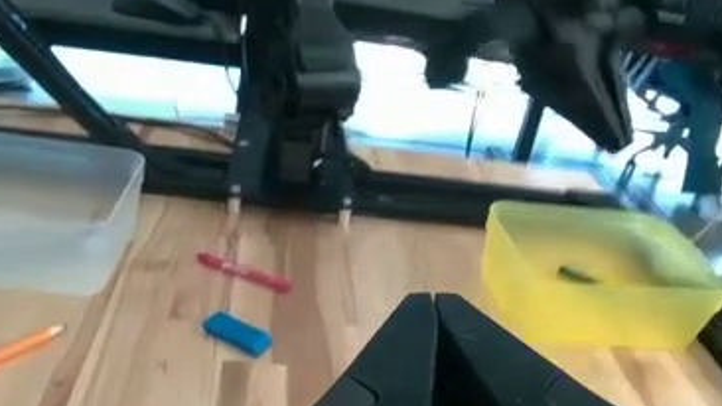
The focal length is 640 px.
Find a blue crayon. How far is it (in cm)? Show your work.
Position in the image: (233, 330)
Edge pixels: (208, 318), (268, 348)
Span in the image = sqrt((268 - 208)^2 + (348 - 318)^2) = 67 px
True span ≈ 5.0 cm
Depth = focal length * true span / span in the image = 640 * 5.0 / 67 = 47.8 cm
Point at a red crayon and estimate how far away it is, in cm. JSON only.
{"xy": [273, 280], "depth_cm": 52.2}
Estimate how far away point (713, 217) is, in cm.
306.6
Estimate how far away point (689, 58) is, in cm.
219.2
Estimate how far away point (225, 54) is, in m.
0.924
